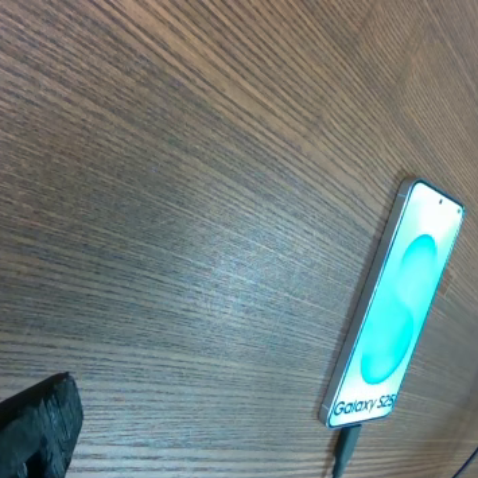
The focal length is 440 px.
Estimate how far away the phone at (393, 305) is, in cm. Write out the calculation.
Real span ≈ 14.7 cm
Opposite edges: (350, 425), (436, 188)
Span in the image = sqrt((436 - 350)^2 + (425 - 188)^2) = 252 px
Depth = focal length * real span / span in the image = 440 * 14.7 / 252 = 25.7 cm
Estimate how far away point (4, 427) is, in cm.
7.0
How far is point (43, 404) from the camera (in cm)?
8.1
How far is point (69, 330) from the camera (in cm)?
13.1
